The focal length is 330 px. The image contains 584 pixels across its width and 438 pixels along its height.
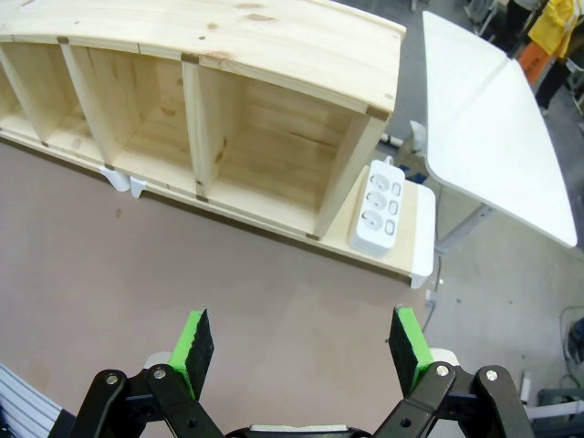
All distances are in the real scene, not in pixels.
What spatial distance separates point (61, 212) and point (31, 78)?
263mm

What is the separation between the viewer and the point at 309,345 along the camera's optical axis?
504 mm

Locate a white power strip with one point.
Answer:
(377, 208)

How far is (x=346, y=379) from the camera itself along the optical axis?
0.487 metres

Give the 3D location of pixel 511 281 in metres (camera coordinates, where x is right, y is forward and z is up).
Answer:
(1.351, 1.715, -0.340)

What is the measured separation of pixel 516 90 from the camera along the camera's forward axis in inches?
45.21

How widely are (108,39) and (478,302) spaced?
6.272 ft

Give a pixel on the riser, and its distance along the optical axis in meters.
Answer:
[422, 264], 0.549 meters

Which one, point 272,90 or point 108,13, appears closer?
point 108,13

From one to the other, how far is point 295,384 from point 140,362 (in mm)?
241

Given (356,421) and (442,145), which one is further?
(442,145)

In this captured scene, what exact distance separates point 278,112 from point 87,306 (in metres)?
0.467

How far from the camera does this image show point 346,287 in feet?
1.840

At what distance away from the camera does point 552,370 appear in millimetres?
1462

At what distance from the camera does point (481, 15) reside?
372.0 centimetres

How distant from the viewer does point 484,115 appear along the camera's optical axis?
963 mm

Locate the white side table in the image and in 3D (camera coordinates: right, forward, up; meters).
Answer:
(493, 119), at (0.701, 0.967, 0.375)

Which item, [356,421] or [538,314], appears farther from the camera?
[538,314]

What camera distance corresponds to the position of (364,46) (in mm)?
333

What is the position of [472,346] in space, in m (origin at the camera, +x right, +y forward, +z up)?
(0.937, 1.474, -0.625)
